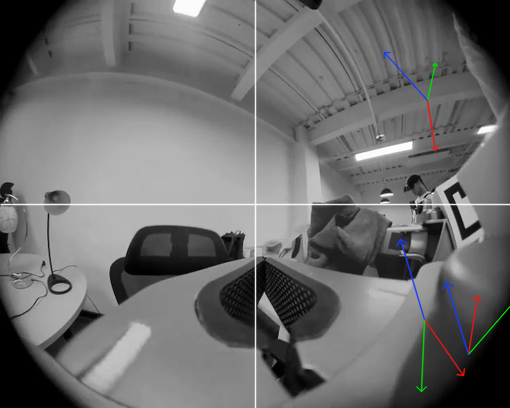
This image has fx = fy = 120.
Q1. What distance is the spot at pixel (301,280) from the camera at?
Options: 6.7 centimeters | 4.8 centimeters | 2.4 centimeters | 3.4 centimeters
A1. 6.7 centimeters

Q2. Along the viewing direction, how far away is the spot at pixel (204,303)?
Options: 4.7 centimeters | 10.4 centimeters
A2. 4.7 centimeters

